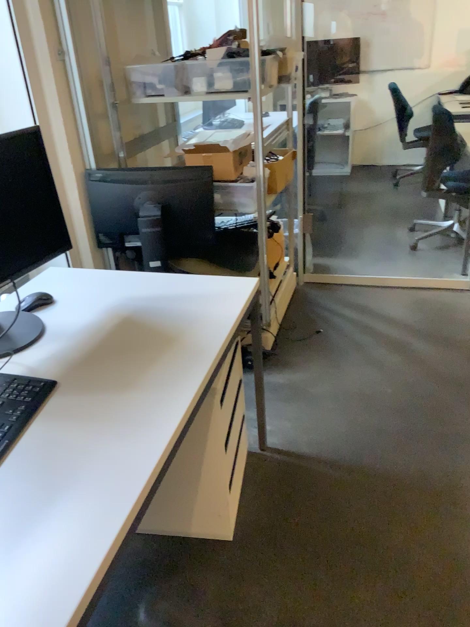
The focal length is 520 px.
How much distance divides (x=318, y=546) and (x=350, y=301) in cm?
171

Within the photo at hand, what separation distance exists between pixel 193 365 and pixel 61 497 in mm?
456

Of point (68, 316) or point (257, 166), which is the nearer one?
point (68, 316)

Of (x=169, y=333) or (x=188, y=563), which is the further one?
(x=188, y=563)

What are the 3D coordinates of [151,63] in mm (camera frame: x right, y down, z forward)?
(-412, -1217, 2621)

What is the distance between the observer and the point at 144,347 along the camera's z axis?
1.38 metres

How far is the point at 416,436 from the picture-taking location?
2.04 metres

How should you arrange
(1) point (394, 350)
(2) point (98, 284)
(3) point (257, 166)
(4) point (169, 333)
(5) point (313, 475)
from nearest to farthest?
(4) point (169, 333), (2) point (98, 284), (5) point (313, 475), (3) point (257, 166), (1) point (394, 350)

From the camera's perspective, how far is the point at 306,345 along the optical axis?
272 cm

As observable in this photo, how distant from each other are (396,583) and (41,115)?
210 cm

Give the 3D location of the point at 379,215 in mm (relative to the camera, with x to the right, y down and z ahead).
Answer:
(1232, -771, 4426)

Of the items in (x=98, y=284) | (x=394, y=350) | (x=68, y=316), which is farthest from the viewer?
(x=394, y=350)

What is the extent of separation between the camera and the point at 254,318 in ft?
8.93

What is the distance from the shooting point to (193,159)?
2357 mm

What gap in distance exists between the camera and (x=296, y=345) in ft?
8.94

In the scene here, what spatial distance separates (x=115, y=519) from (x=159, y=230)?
1.64 meters

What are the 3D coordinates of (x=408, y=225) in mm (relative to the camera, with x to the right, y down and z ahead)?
(1403, -652, 4195)

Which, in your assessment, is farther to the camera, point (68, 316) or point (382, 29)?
point (382, 29)

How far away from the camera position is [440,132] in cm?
340

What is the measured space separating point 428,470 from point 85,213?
177 centimetres

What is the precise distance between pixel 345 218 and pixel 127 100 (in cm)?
233

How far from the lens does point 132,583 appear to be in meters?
1.58

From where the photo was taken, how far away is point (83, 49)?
230 centimetres
